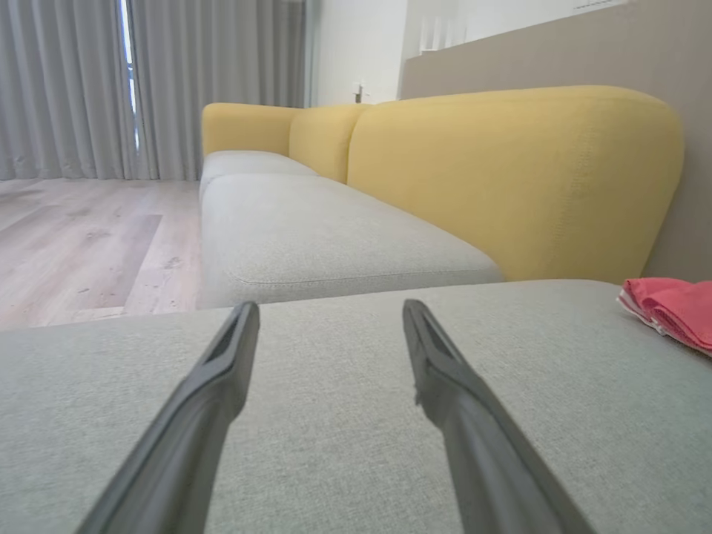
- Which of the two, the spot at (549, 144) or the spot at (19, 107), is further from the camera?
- the spot at (19, 107)
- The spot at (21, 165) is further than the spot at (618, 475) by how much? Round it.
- 2.5 m
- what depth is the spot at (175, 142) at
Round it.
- 3.1 m
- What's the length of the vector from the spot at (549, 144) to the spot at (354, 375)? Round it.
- 0.6 m
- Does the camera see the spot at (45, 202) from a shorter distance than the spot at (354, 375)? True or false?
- false
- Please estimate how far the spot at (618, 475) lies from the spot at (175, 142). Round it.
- 3.6 m
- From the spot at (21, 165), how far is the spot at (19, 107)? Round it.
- 0.4 m
